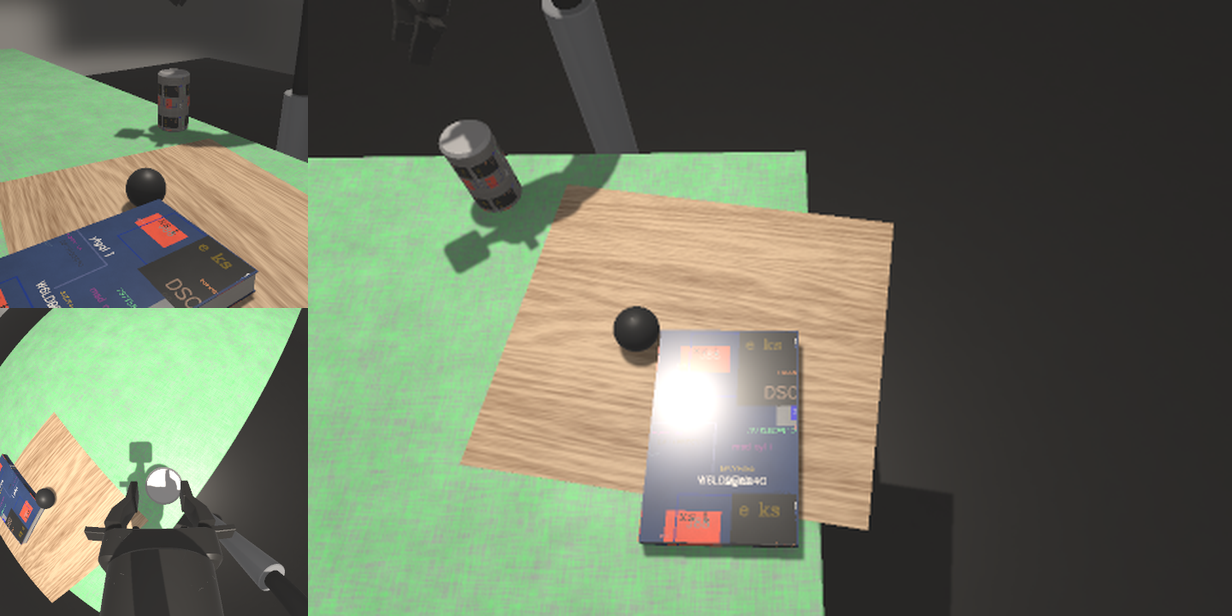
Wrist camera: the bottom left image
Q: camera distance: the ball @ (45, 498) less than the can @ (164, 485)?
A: no
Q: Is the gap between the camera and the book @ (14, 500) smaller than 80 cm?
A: yes
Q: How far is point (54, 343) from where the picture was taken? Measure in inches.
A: 20.5 in
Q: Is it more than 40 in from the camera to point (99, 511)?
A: no
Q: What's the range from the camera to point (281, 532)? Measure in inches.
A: 47.0 in
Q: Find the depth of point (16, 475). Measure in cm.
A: 44.5 cm
